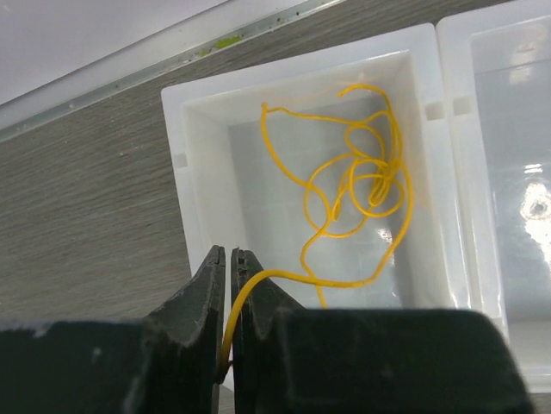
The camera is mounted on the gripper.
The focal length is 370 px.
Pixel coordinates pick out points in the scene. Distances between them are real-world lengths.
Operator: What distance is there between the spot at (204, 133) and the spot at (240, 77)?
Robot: Best guess: 1.6 inches.
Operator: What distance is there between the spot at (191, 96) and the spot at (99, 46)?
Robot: Best guess: 5.4 inches.
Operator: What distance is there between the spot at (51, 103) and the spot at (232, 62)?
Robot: Best guess: 6.0 inches.
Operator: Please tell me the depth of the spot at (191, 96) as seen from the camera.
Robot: I'd say 6.7 inches.
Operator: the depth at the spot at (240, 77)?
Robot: The camera is 6.6 inches from the spot at (240, 77).
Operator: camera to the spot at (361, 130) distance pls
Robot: It's roughly 9.1 inches from the lens.
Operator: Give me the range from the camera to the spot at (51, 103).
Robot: Its depth is about 10.9 inches.
